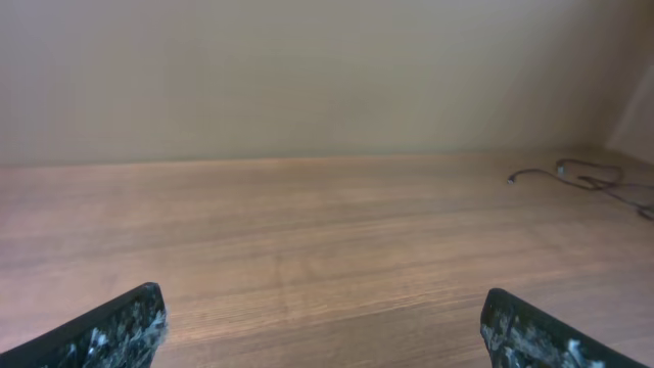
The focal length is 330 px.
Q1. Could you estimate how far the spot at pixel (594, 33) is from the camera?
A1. ~0.728 meters

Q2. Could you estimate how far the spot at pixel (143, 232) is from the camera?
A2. ~0.404 meters

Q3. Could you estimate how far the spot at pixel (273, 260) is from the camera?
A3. ~0.381 meters

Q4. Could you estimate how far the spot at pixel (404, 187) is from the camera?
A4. ~0.576 meters

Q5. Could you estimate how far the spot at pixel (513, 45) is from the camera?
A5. ~0.686 meters

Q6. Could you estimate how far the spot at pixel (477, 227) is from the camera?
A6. ~0.482 meters

